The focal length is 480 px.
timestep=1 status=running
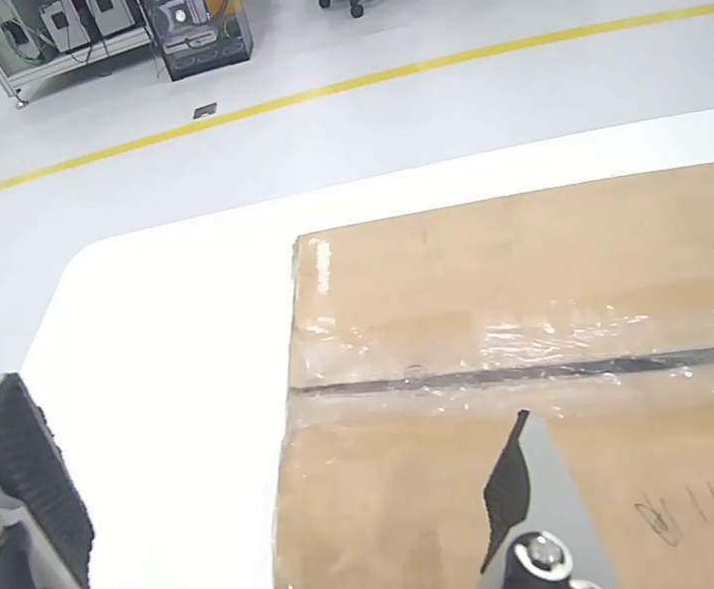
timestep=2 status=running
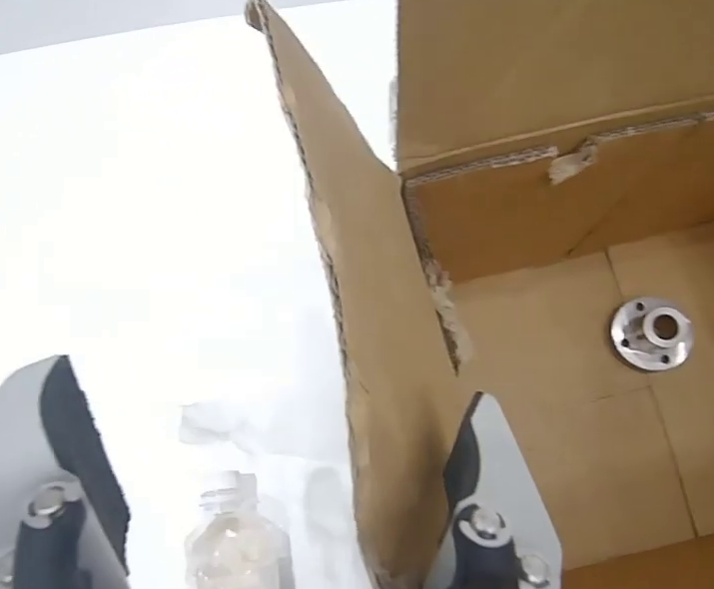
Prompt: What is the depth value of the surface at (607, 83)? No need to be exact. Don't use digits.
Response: nine inches

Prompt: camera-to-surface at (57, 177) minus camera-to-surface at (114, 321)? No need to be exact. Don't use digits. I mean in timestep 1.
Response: sixty-seven inches

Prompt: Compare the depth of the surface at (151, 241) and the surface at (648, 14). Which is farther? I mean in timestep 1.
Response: the surface at (648, 14)

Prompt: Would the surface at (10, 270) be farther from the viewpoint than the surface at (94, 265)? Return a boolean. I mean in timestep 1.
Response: true

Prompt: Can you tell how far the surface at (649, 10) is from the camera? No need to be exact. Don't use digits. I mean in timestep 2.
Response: eight inches

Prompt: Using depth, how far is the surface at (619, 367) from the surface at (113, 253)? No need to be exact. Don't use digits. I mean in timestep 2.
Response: sixteen inches

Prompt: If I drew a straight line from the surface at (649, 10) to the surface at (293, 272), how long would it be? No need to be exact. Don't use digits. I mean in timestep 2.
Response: ten inches

